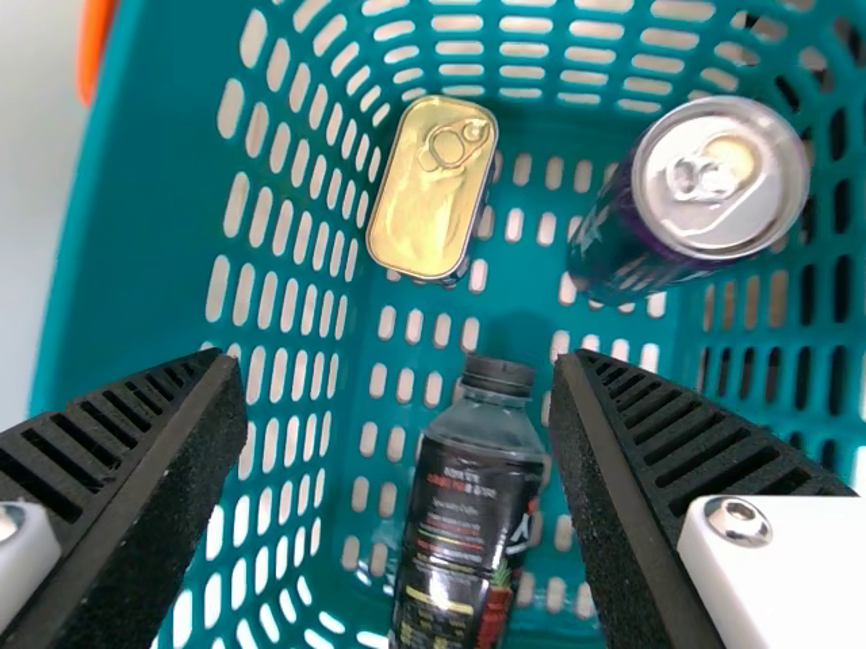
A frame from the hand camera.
Estimate the actual length of the flat gold-lidded tin at (433,188). (Unit: mm)
102

Compare the depth of the bottle at (467,529) and the dark purple can at (704,188). Which is farther?
bottle

100 mm wide hole, the flat gold-lidded tin at (433,188) pass or not
Answer yes or no.
yes

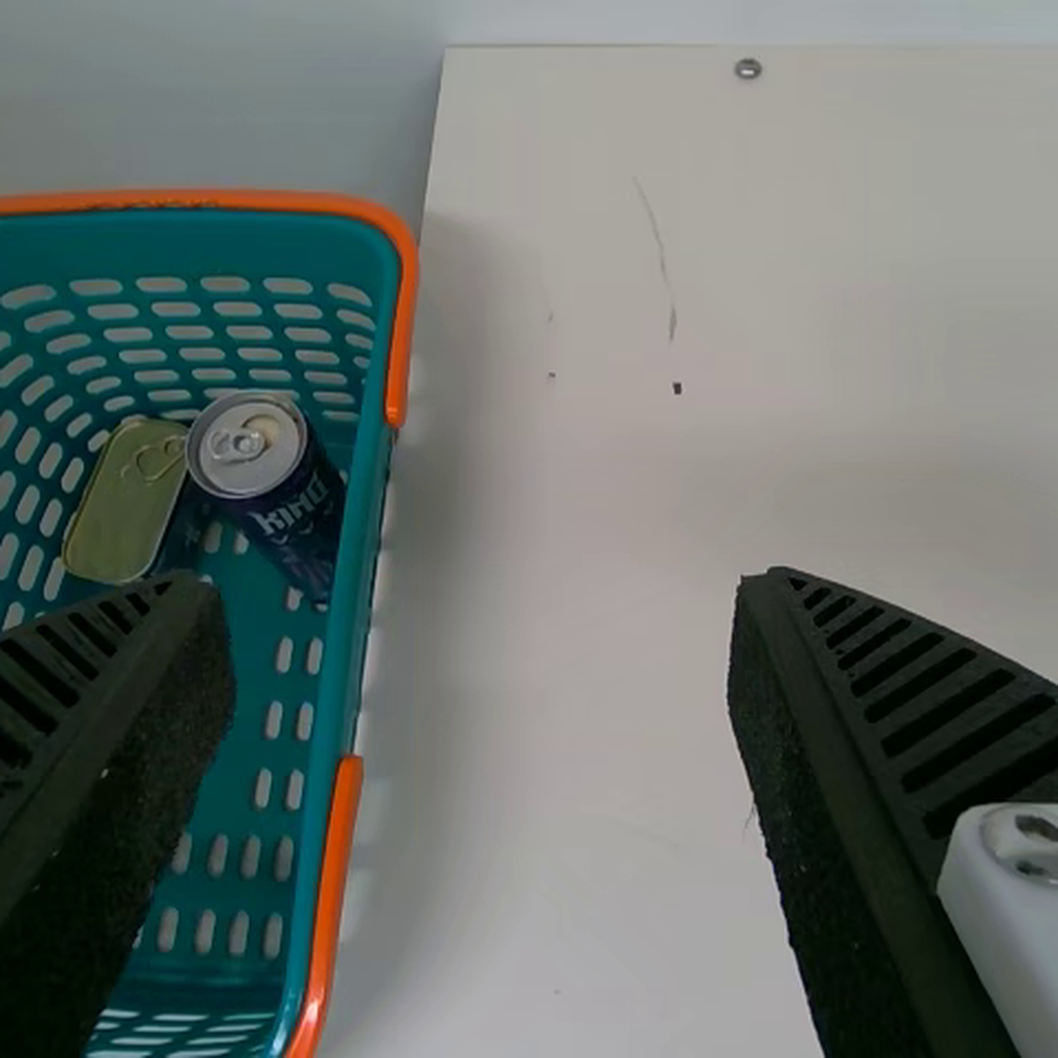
Estimate the actual length of the flat tin at (124,503). (Unit: mm)
101

Compare the depth of the basket at (360,516) and the flat tin at (124,503). Which is farther?
flat tin

